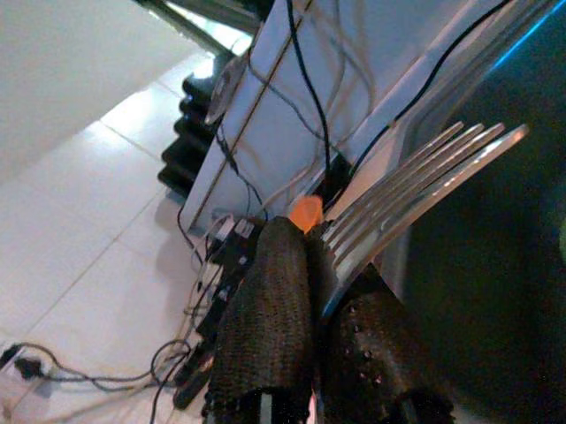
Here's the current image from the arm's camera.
(1) Which is farther from the spot the photo was taken from, the point at (347,164) or the point at (282,171)? Reply in plain English.
Solution: The point at (282,171) is deeper.
(2) in the picture how much farther away the point at (132,356) is than the point at (230,71)
Report lengths in millimetres. Roughly is fine. Reply in plain English.
Solution: Something like 259 mm.
(3) Does the point at (233,165) or the point at (49,275) sit farther from the camera? Reply in plain English.
Solution: The point at (49,275) is farther.
(4) Find the depth of the point at (42,330). Report lengths in millimetres. Roughly is fine. Reply in plain English.
Solution: About 750 mm from the camera.
(5) what's the real distance the point at (230,71) to the point at (49,275)
Report lengths in millimetres. Roughly is fine. Reply in plain English.
Solution: ~649 mm
(6) How far apart, point to point, are the point at (282,171) and the point at (42,330) (millimetres)? Roughly is fine. Reply in plain English.
Solution: Around 616 mm.
